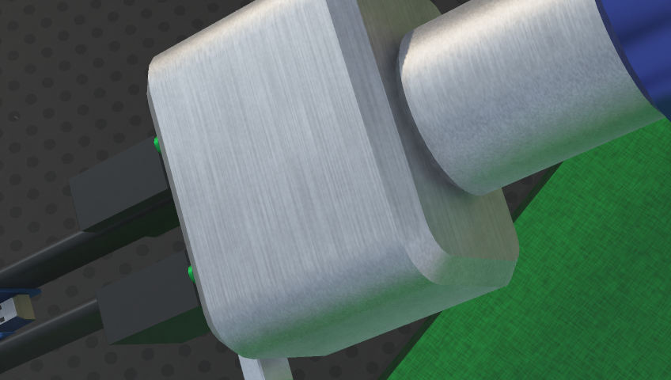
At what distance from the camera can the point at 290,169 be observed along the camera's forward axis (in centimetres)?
30.1

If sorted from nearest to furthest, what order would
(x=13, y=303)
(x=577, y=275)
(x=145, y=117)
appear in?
(x=13, y=303)
(x=145, y=117)
(x=577, y=275)

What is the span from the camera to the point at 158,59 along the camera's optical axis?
0.327 metres

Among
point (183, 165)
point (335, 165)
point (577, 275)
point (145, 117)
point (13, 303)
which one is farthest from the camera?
point (577, 275)

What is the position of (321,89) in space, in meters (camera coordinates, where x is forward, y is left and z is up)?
(0.298, 0.003, 0.022)

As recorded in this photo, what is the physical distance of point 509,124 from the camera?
11.32 inches

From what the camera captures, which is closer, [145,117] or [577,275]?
[145,117]

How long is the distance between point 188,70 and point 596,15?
0.100 m

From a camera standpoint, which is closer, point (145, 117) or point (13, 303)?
point (13, 303)

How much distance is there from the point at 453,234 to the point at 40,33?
14.85 inches

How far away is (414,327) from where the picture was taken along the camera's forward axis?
22.55 inches

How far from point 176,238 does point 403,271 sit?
12.26 inches

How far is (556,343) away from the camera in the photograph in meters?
1.474

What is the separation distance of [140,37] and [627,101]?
1.251 feet

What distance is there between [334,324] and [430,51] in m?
0.066

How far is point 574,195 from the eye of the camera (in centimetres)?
154.0

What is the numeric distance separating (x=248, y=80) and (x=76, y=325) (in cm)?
9.6

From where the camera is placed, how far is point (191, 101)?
317 millimetres

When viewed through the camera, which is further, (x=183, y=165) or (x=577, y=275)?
(x=577, y=275)

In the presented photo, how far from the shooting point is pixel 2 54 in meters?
0.621

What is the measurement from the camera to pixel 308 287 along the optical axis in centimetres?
29.7

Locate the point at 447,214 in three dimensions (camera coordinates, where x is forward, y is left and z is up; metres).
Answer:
(0.298, -0.025, -0.006)

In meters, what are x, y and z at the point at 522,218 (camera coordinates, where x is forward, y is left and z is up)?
(1.530, -0.216, -0.032)
